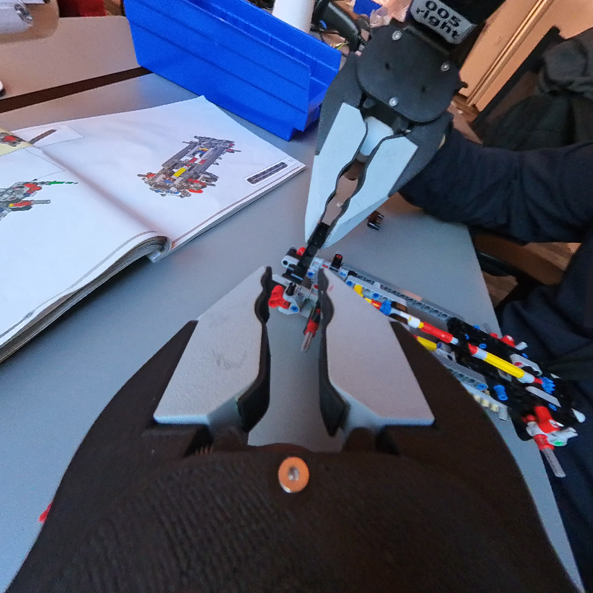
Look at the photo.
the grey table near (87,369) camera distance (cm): 15.5
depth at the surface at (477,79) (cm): 470.4
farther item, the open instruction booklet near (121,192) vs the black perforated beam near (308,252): open instruction booklet
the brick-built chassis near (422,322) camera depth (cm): 20.0
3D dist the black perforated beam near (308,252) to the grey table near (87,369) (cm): 15.7
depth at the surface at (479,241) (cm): 49.7
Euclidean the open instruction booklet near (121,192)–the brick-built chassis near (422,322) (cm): 28.3
